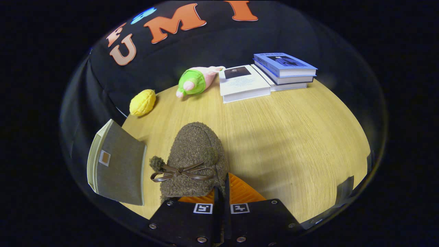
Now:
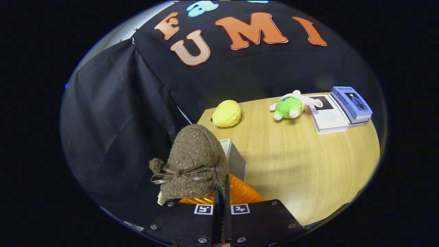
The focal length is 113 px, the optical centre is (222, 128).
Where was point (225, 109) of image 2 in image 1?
[137, 98]
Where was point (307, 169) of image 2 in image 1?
hidden
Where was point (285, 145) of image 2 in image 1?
[182, 122]
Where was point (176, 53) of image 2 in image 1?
[113, 57]
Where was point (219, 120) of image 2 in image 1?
[132, 109]
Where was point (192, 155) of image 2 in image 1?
moved
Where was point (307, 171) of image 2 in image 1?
hidden
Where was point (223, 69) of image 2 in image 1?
[146, 62]
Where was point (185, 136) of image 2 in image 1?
moved
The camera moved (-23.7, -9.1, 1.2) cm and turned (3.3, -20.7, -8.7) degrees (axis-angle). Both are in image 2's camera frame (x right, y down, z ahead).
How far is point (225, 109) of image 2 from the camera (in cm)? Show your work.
In image 1: (137, 98)
Lens distortion: too large to triangulate
Depth ~ 55.8 cm
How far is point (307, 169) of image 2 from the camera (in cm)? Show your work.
In image 1: hidden, so can't triangulate
Depth ~ 26.8 cm
